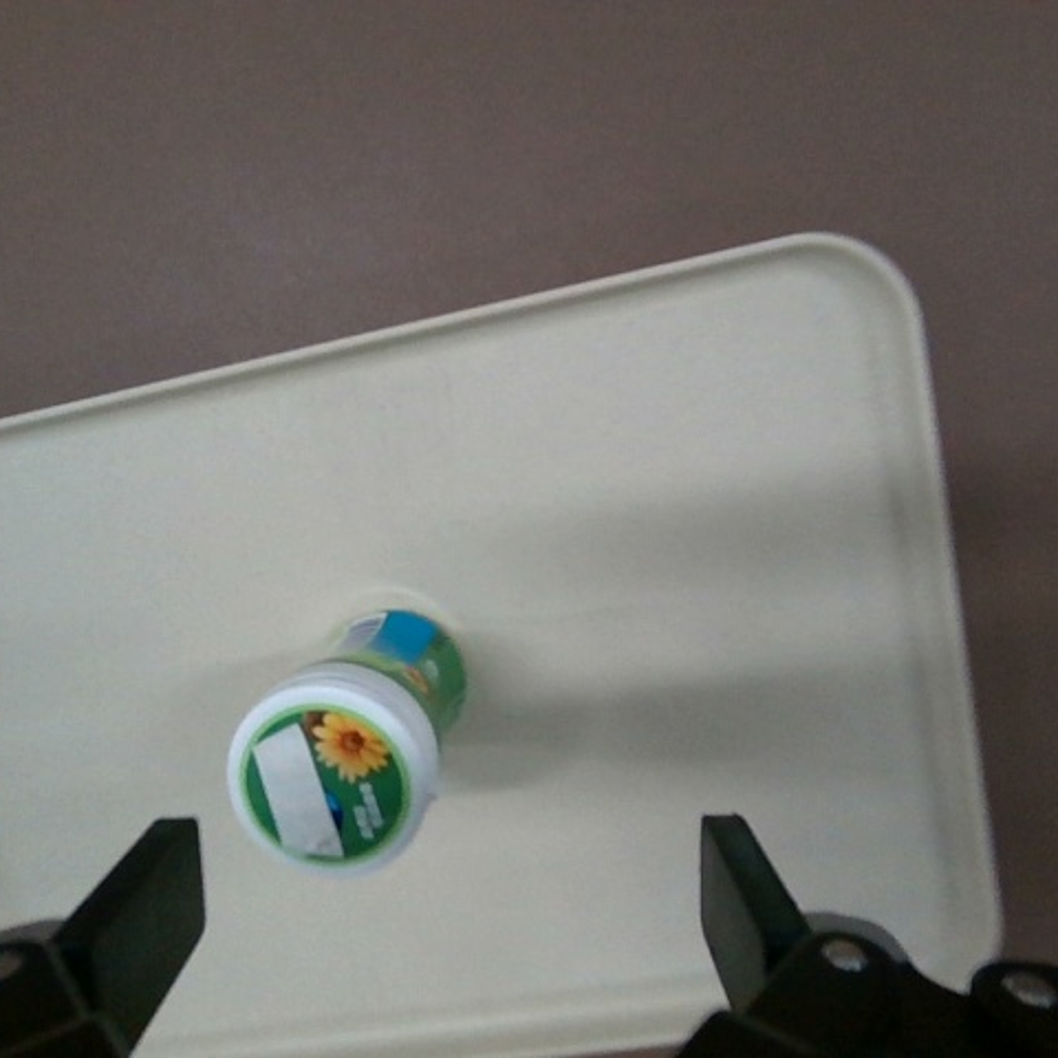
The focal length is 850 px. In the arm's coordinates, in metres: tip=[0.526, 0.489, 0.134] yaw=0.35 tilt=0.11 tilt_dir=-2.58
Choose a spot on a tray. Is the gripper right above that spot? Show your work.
Tray: pixel (657, 483)
Spot straight below the gripper: (525, 620)
Gap right in the picture ≈ 0.046 m
Gap up in the picture ≈ 0.047 m
Picture right, in the arm's axes = (cos(yaw), sin(yaw)) = (cos(0.35), sin(0.35)) = (0.939, 0.343)
Picture up, in the arm's axes = (-sin(yaw), cos(yaw)) = (-0.343, 0.939)
Move = gap right × picture right + gap up × picture up = 0.046 × (0.939, 0.343) + 0.047 × (-0.343, 0.939) = (0.027, 0.060) m
Goal = tip + move = (0.526, 0.489) + (0.027, 0.060) = (0.553, 0.549) m
Length of the move = √(0.027² + 0.060²) = 0.066 m
Lined up (within 0.02 m)? 0.066 ≥ 0.02, so no
